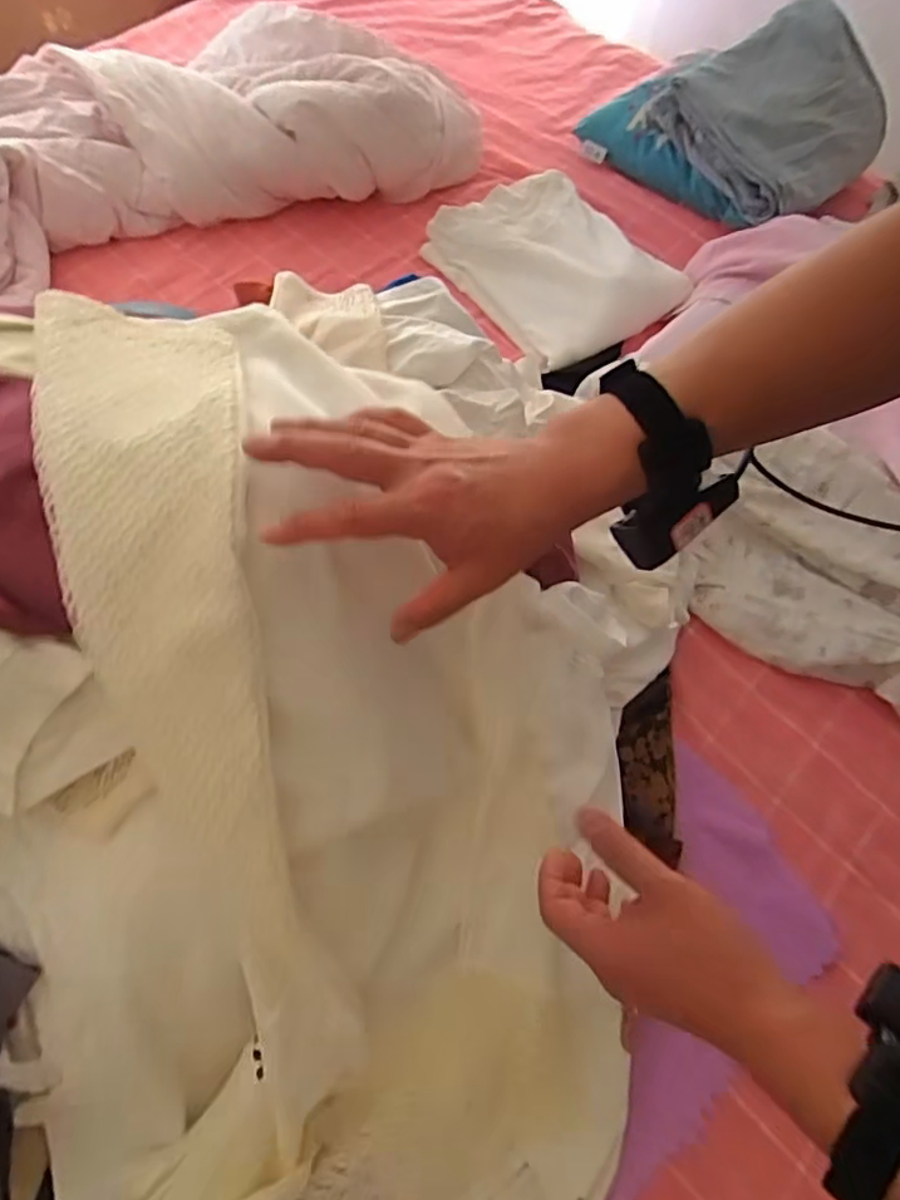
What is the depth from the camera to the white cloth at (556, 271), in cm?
97.9
